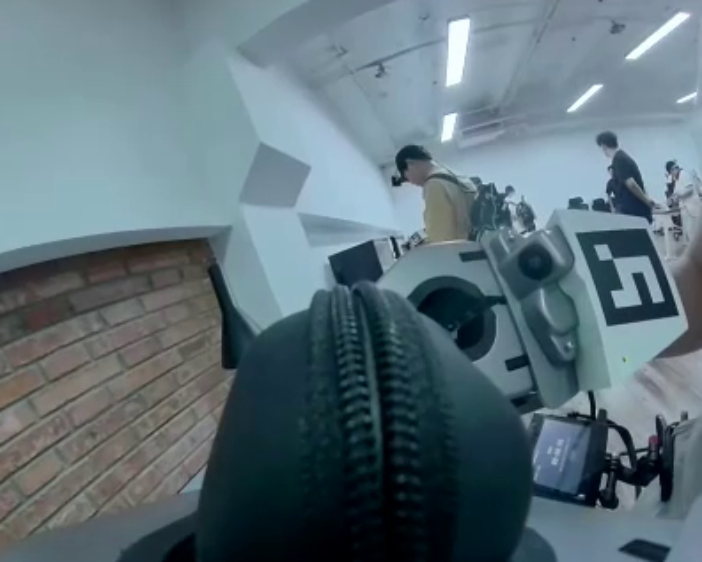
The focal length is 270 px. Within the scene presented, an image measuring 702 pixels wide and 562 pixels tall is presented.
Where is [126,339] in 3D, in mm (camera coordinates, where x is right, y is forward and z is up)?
(-586, 559, -124)

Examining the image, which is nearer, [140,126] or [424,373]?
[424,373]

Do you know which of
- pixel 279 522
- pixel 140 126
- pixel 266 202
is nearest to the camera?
pixel 279 522

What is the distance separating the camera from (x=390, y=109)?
2741 mm

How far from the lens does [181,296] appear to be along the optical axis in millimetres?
775

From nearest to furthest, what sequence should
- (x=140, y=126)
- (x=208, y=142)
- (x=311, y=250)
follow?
(x=140, y=126), (x=208, y=142), (x=311, y=250)

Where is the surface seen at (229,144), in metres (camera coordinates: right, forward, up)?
(-0.415, 0.889, 0.501)

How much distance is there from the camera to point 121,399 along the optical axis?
481mm

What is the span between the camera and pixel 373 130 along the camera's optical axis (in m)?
3.085

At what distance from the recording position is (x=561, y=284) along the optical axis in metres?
0.121

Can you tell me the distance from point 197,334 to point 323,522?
0.875 m

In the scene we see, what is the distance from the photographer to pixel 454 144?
135.88 inches

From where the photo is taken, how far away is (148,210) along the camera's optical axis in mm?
613

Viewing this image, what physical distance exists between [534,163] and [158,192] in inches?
165.54

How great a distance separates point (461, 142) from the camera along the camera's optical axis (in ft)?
11.238

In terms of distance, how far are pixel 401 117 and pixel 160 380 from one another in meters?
3.382

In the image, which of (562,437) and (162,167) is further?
(162,167)

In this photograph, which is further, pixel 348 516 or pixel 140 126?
pixel 140 126

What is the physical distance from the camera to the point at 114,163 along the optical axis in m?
0.549

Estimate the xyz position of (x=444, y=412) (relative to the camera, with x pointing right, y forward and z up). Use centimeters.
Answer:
(3.0, 7.5, -4.0)

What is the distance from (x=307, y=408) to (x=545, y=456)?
1.047 feet

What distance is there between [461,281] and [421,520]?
114 millimetres
